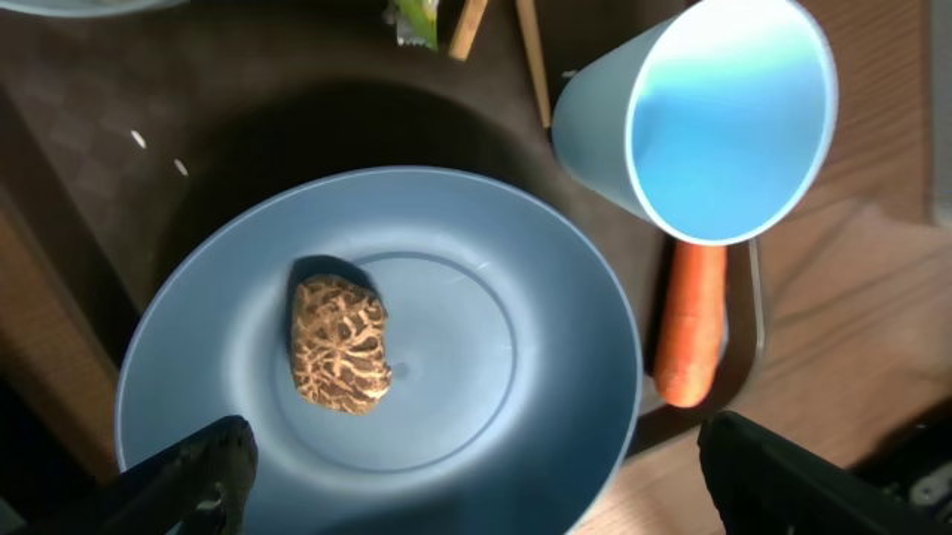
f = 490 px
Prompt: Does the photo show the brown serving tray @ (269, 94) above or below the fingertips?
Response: above

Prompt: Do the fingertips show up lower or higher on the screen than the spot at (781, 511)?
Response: higher

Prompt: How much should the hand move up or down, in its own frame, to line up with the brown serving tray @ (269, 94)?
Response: up 5.0cm

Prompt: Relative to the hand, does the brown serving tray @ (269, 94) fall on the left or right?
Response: left

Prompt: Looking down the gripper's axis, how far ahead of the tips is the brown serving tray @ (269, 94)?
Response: around 13.0cm

